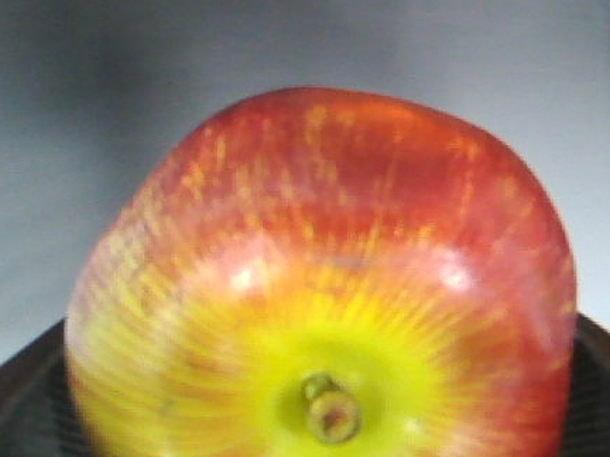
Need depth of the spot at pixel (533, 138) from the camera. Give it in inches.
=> 12.1 in
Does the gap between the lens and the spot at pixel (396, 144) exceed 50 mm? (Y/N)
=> Y
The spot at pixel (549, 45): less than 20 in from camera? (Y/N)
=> Y
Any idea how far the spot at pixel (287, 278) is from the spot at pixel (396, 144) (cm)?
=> 2.4 cm
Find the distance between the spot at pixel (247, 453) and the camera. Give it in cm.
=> 7.7 cm
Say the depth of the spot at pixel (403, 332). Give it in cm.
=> 8.9 cm
